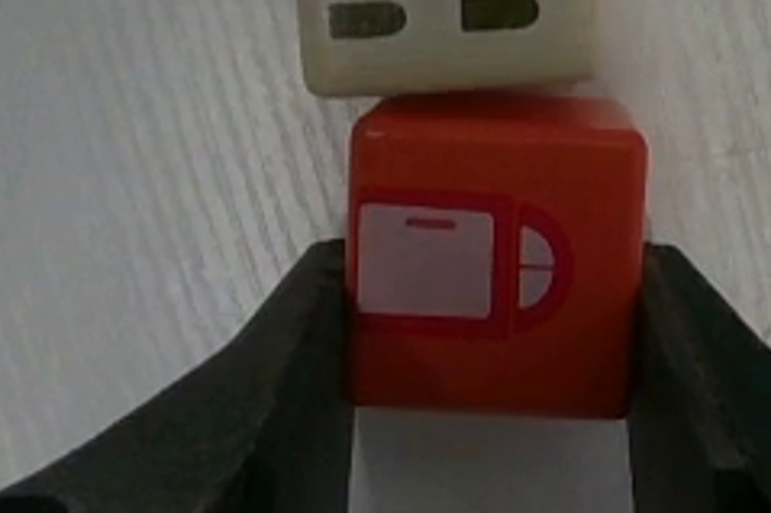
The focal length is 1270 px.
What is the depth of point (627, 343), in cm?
12.6
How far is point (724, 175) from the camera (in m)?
0.15
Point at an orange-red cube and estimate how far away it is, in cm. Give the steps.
Pixel: (498, 201)
Endpoints: (486, 411), (502, 96)
Apparent span = sqrt((502 - 486)**2 + (411 - 96)**2) = 315 px
True span ~ 3.1 cm
Depth = focal length * true span / apparent span = 1270 * 3.1 / 315 = 12.5 cm
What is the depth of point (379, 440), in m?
0.16
